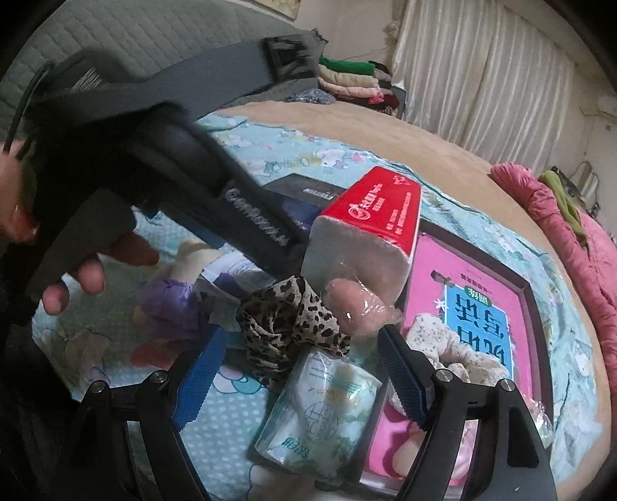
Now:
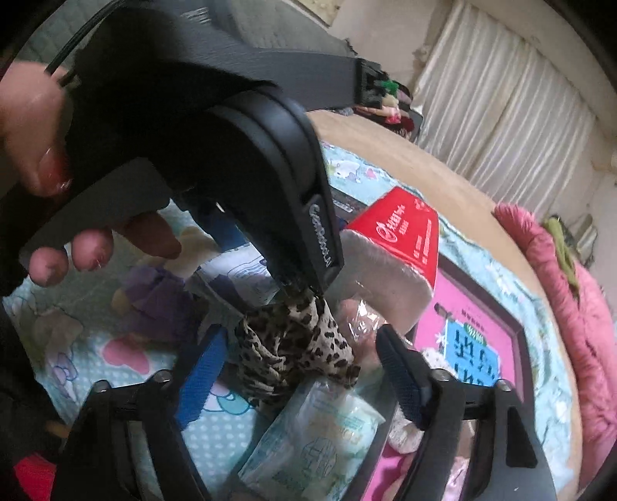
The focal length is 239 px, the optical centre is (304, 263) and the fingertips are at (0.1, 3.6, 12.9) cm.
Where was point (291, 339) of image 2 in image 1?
[283, 317]
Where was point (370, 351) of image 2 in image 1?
[361, 324]
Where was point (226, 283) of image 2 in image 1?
[228, 278]
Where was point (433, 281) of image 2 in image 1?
[409, 248]
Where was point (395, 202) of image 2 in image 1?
[372, 182]
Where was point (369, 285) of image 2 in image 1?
[351, 263]
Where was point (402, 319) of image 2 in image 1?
[387, 289]
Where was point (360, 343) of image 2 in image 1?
[353, 319]
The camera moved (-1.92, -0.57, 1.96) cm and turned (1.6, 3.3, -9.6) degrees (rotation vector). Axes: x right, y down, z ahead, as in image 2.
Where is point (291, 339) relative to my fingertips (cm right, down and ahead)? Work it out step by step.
Match in image 1: (283, 317)
Lens distortion: small
With the camera's turn undone = (283, 317) rotated by (-1.6, -3.3, 9.6) degrees = (259, 319)
Shift in x = 259 − 291 = -32 px
Pixels from centre = 259 − 304 = -45 px
Depth = (focal length × move right − pixels from centre × move ahead) ÷ shift = (239 × (-1.92) − (-45) × 1.96) ÷ (-32) = (-458.88 − (-88.2)) ÷ (-32) = -370.68 ÷ (-32) = 11.6 cm
Right of the camera = (x − centre x) × depth ÷ focal length = (291 − 304) × 11.6 ÷ 239 = -0.6 cm
Down from the camera = (y − centre y) × depth ÷ focal length = (339 − 263) × 11.6 ÷ 239 = 3.7 cm
From the fingertips = (right, down, depth) − fingertips = (-0.6, 3.7, 11.6) − (0.1, 3.6, 12.9) = (-0.7, 0.1, -1.3) cm
Between the fingers? yes
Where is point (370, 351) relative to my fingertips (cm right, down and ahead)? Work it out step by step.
Match in image 1: (361, 324)
Lens distortion: too large to triangulate
Depth by eye ≈ 12.1 cm
Right of the camera ≈ 3.6 cm
Down from the camera ≈ 4.8 cm
From the fingertips = (right, down, depth) − fingertips = (3.6, 4.8, 12.1) − (0.1, 3.6, 12.9) = (3.5, 1.2, -0.8) cm
Between the fingers? maybe
